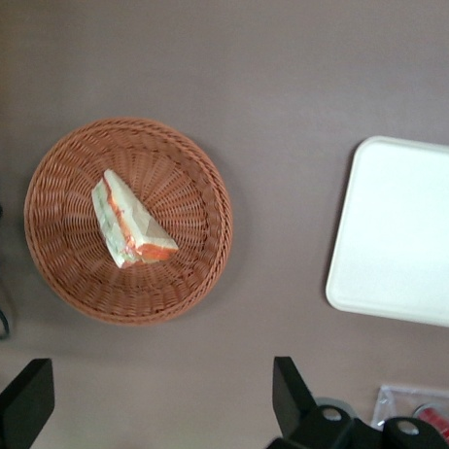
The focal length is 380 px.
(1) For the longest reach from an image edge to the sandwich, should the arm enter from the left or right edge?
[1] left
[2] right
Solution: [2] right
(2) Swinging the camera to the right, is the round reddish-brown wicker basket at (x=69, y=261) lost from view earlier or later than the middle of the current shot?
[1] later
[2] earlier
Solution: [2] earlier
